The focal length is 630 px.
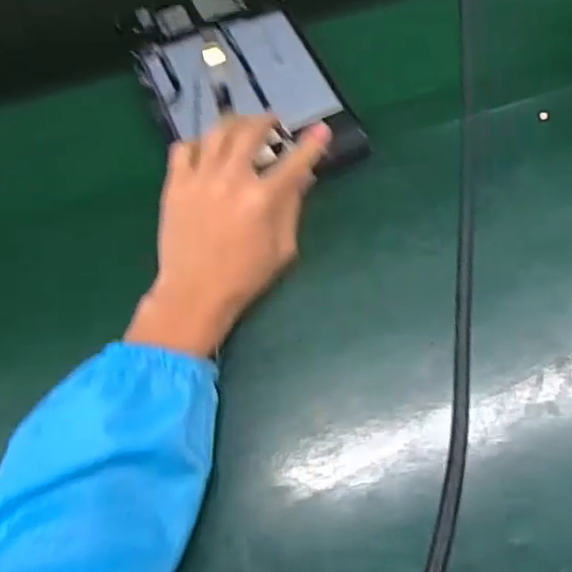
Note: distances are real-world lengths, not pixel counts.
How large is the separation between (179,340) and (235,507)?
4.46 inches

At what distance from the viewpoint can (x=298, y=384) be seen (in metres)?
0.471

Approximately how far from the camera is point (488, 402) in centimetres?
45.2

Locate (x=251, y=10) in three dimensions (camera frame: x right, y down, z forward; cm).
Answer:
(-3.2, -25.9, 56.9)

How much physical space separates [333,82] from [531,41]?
0.192 metres

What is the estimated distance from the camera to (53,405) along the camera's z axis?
40.4 centimetres

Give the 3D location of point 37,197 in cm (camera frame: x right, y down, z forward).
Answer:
(-25.2, -9.8, 69.0)

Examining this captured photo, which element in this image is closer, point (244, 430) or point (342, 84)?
point (244, 430)

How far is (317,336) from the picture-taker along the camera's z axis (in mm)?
480

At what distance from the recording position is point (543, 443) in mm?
440

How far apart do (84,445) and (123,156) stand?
498 mm

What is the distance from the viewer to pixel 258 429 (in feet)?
1.513

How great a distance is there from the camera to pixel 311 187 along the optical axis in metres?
0.499

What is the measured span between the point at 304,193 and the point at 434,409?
0.188 meters

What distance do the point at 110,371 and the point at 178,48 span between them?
30.5 cm

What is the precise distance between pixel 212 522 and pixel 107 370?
119mm

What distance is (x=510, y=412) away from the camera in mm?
448

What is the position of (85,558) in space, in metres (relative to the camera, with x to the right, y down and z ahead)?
(-0.101, 0.138, 0.378)

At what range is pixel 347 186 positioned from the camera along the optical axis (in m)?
0.500
